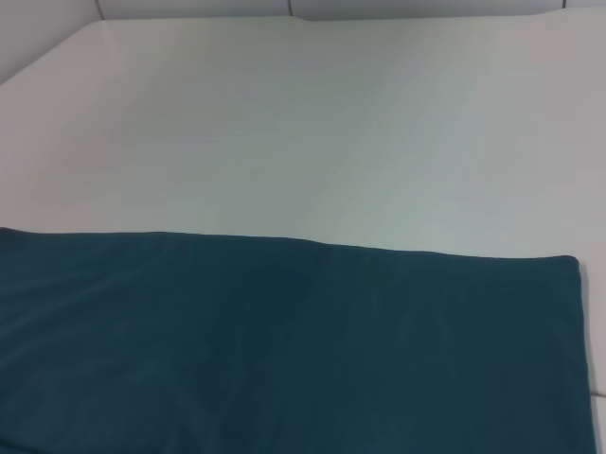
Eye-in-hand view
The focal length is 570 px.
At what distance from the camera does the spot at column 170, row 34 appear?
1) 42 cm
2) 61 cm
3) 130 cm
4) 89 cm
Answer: 4
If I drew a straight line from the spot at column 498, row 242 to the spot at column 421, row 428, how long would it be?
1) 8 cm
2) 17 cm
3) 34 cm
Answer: 2
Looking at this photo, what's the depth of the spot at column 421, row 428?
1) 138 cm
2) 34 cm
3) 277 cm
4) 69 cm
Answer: 2
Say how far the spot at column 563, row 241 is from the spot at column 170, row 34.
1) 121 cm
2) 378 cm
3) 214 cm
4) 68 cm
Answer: 4
